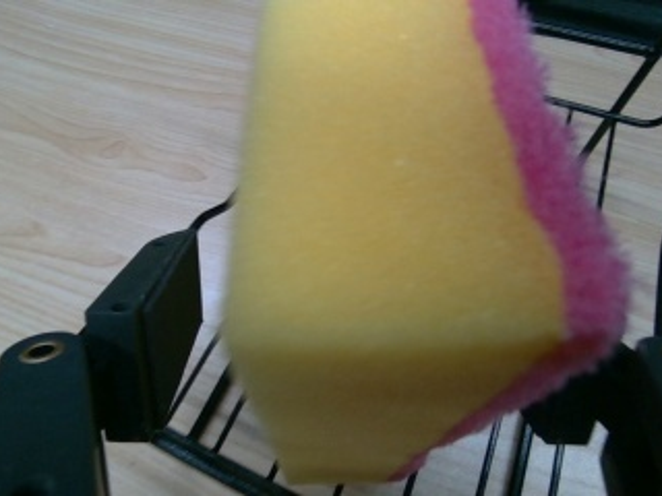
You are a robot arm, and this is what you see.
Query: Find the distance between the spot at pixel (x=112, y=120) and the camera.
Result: 0.250 m
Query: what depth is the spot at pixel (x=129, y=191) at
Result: 0.222 m
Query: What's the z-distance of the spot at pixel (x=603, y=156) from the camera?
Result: 0.238 m
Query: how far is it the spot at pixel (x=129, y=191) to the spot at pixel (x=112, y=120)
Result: 0.057 m
